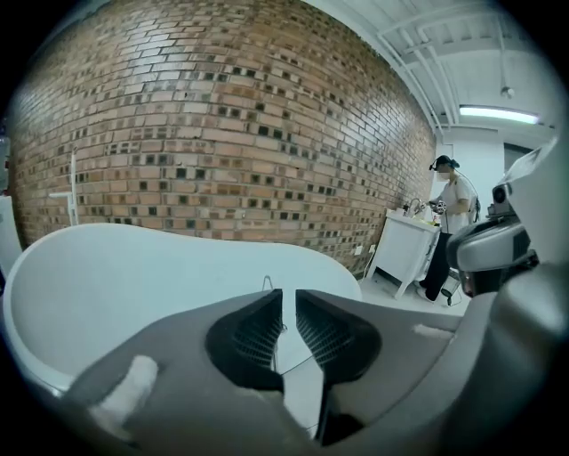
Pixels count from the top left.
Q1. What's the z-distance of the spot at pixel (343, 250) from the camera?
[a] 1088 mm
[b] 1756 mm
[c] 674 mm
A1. [a] 1088 mm

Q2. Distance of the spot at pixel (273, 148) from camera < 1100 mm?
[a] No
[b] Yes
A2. [b] Yes

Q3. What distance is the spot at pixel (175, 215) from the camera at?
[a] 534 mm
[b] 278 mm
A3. [a] 534 mm

